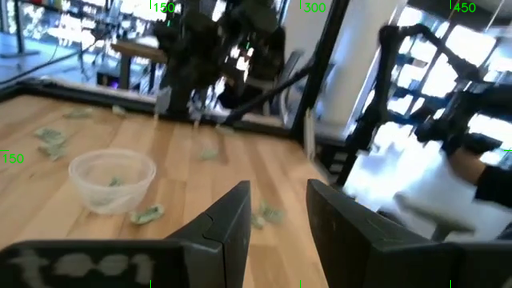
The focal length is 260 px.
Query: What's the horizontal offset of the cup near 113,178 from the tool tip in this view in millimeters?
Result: 234 millimeters to the left.
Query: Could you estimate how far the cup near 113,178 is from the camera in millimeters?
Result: 396 millimeters.
